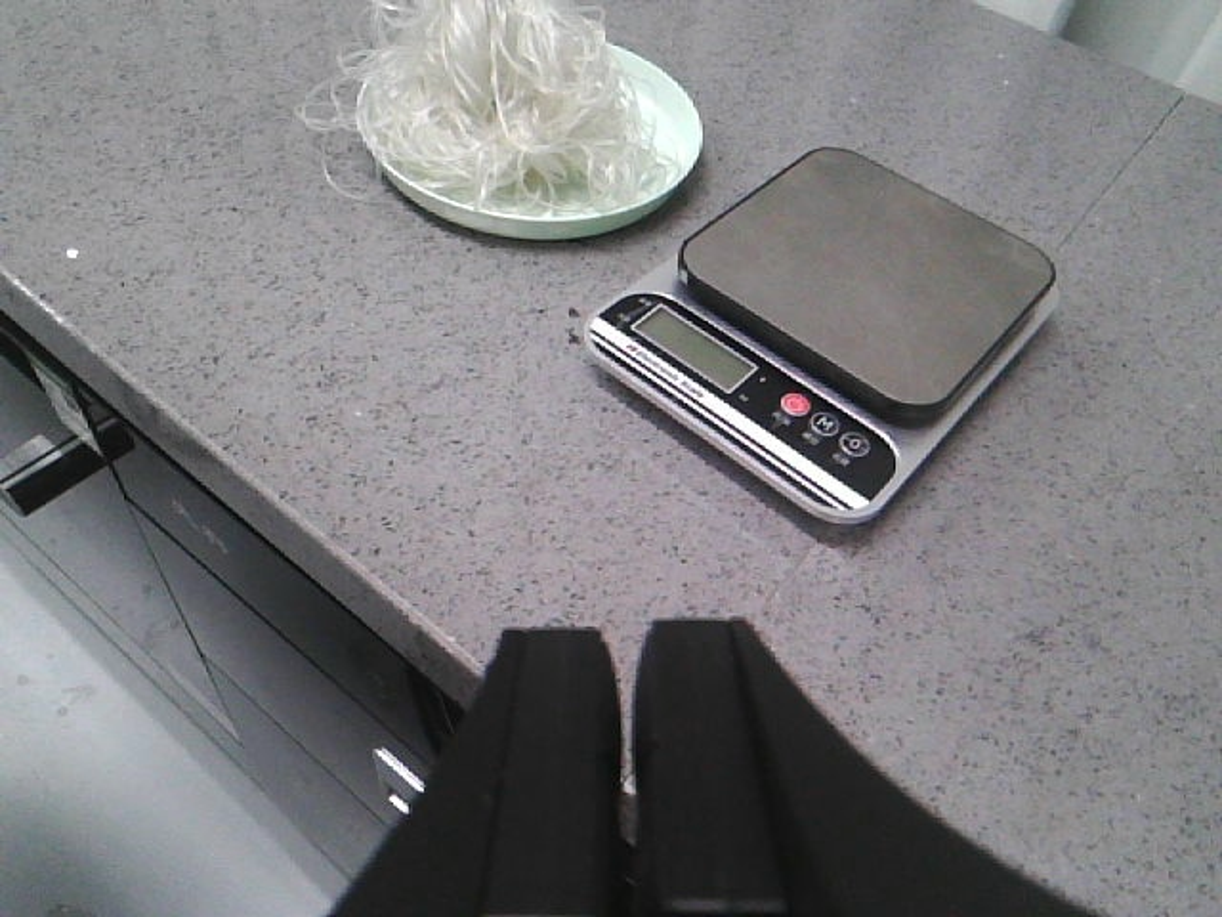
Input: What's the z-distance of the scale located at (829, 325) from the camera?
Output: 40.1 centimetres
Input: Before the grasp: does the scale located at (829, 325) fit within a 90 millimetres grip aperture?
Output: no
